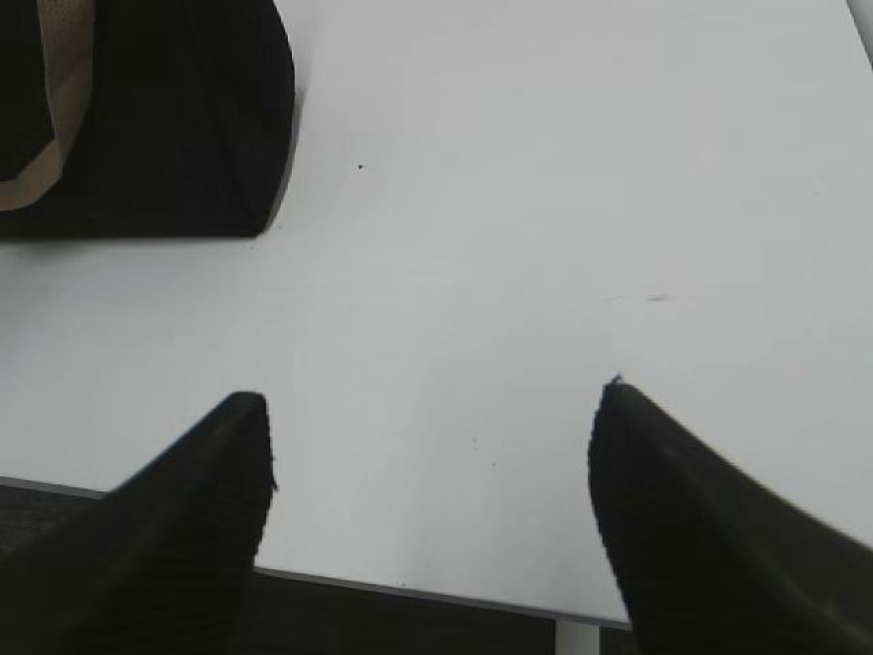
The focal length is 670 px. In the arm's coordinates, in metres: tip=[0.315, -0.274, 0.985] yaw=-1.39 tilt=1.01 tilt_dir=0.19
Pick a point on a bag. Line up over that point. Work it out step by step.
Bag: pixel (179, 123)
Going straight down, the gripper lands at: (434, 625)
Offset right in the picture ≈ -0.133 m
Offset up in the picture ≈ 0.239 m
Picture right, in the arm's axes = (cos(yaw), sin(yaw)) = (cos(-1.39), sin(-1.39)) = (0.180, -0.984)
Picture up, in the arm's axes = (-sin(yaw), cos(yaw)) = (0.984, 0.180)
Move = offset right × picture right + offset up × picture up = -0.133 × (0.180, -0.984) + 0.239 × (0.984, 0.180) = (0.211, 0.174) m
Target = tip + move = (0.315, -0.274) + (0.211, 0.174) = (0.526, -0.100) m
Length of the move = √(0.211² + 0.174²) = 0.273 m
Lined up before the move (within 0.02 m)? 0.273 ≥ 0.02, so no
